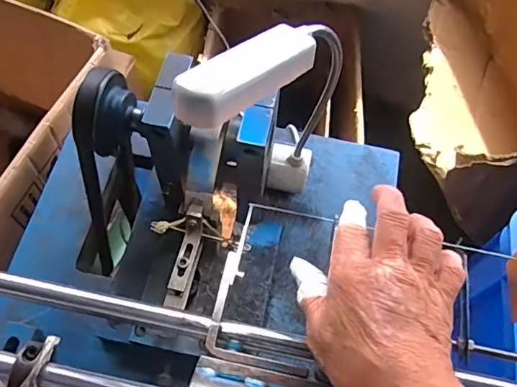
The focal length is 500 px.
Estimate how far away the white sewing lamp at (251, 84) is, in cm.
32.0
